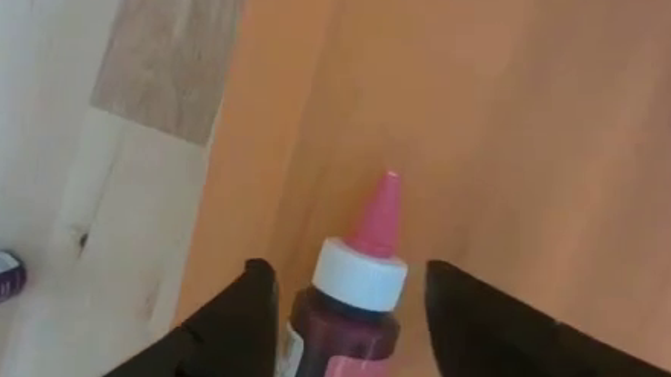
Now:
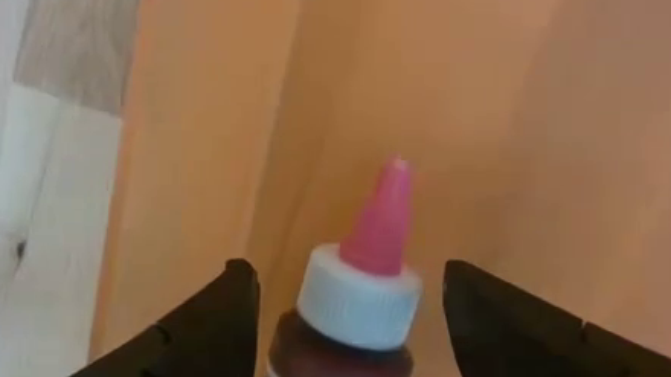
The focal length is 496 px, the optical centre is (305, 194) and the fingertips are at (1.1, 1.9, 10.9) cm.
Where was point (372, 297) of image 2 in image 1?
[371, 272]
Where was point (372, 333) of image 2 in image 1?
[372, 299]
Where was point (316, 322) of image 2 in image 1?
[329, 291]
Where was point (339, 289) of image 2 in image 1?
[346, 266]
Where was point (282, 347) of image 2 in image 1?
[300, 313]
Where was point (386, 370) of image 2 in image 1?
[382, 327]
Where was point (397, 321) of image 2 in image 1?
[390, 291]
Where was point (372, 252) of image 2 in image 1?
[371, 239]
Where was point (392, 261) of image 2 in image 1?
[386, 247]
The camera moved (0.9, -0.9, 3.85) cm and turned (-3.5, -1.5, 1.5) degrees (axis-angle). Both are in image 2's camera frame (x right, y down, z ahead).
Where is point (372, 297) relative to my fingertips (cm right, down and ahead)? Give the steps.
Same point in image 1: (371, 272)
Lens distortion: small
With the camera's turn undone = (371, 272) rotated by (3.5, 1.5, -1.5) degrees = (385, 240)
Parallax in y = 240 - 297 = -57 px
Pixels from centre = 240 - 194 = 46 px
Depth = (focal length * move down - pixels from centre * move ahead) / parallax = (496 * (-0.9) - 46 * 3.85) / (-57) = (-446.4 - 177.1) / (-57) = -623.5 / (-57) = 10.9 cm
Right of the camera = (x - centre x) * depth / focal length = (372 - 305) * 10.9 / 496 = 1.5 cm
Down from the camera = (y - centre y) * depth / focal length = (297 - 194) * 10.9 / 496 = 2.3 cm
Offset = (right, down, depth) - fingertips = (1.5, 2.3, 10.9) - (1.1, 1.9, 10.9) = (0.4, 0.4, 0.0) cm
Is that point where the fingertips would close? yes
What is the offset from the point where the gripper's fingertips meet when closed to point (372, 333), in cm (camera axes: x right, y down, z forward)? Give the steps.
Same point in image 1: (372, 299)
Lens distortion: small
With the camera's turn undone = (372, 299) rotated by (3.5, 1.5, -1.5) degrees = (387, 266)
Parallax in y = 266 - 333 = -67 px
Pixels from centre = 266 - 194 = 72 px
Depth = (focal length * move down - pixels from centre * move ahead) / parallax = (496 * (-0.9) - 72 * 3.85) / (-67) = (-446.4 - 277.2) / (-67) = -723.6 / (-67) = 10.8 cm
Right of the camera = (x - centre x) * depth / focal length = (372 - 305) * 10.8 / 496 = 1.5 cm
Down from the camera = (y - centre y) * depth / focal length = (333 - 194) * 10.8 / 496 = 3.0 cm
Offset = (right, down, depth) - fingertips = (1.5, 3.0, 10.8) - (1.1, 1.9, 10.9) = (0.4, 1.1, -0.1) cm
Is that point where the fingertips would close? maybe
